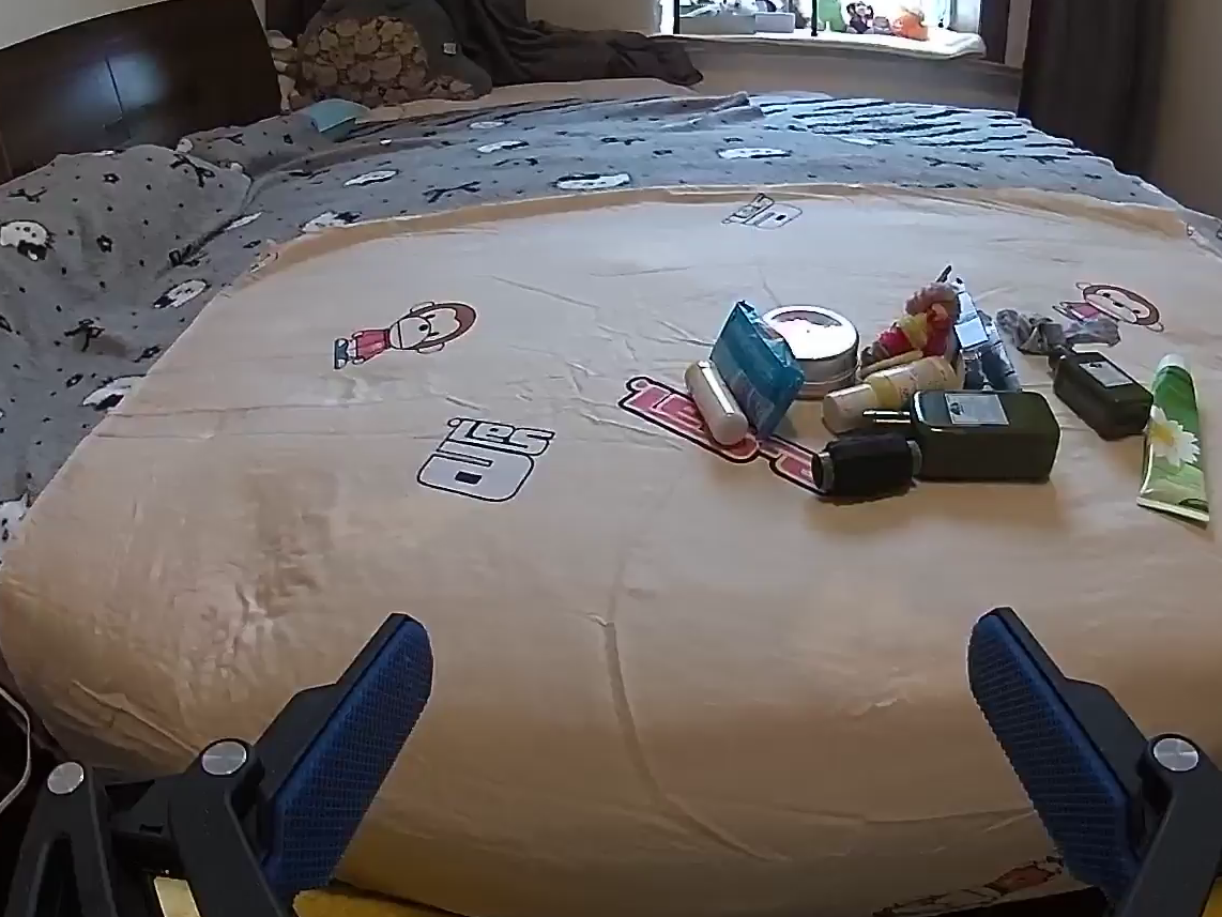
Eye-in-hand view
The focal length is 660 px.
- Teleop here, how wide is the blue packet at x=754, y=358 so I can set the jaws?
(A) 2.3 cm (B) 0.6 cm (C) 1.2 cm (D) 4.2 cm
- D
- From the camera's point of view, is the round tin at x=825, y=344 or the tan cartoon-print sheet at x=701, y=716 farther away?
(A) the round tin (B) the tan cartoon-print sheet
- A
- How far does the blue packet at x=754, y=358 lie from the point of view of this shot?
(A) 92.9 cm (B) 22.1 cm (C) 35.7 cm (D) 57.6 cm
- C
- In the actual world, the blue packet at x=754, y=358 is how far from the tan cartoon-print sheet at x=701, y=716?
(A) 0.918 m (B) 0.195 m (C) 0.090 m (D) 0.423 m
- B
